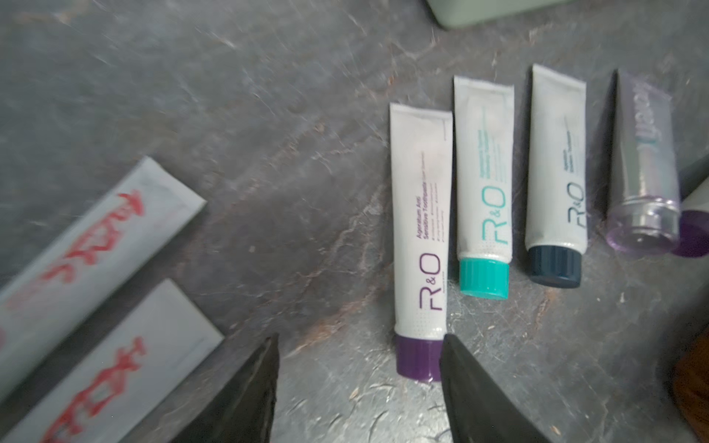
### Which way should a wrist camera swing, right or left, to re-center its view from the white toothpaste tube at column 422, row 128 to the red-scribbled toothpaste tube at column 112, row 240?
Left.

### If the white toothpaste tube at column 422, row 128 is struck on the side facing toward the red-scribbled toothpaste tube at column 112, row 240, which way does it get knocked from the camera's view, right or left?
Right.

